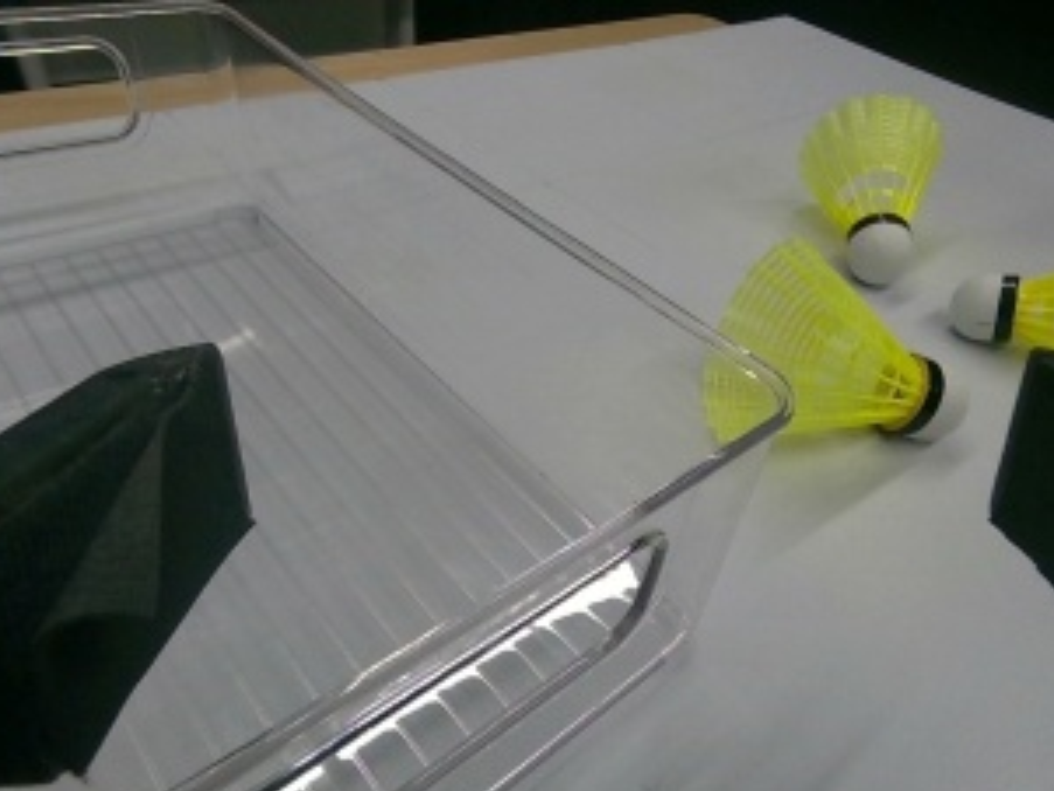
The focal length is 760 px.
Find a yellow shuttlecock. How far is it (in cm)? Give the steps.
Pixel: (873, 148)
Edges: (801, 163), (918, 199)
Apparent size = sqrt((918 - 801)^2 + (199 - 163)^2) = 122 px
Physical size: about 5.5 cm
Depth = focal length * physical size / apparent size = 760 * 5.5 / 122 = 34.3 cm
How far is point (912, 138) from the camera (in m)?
0.338
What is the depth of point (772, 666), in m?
0.183
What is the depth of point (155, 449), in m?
0.070
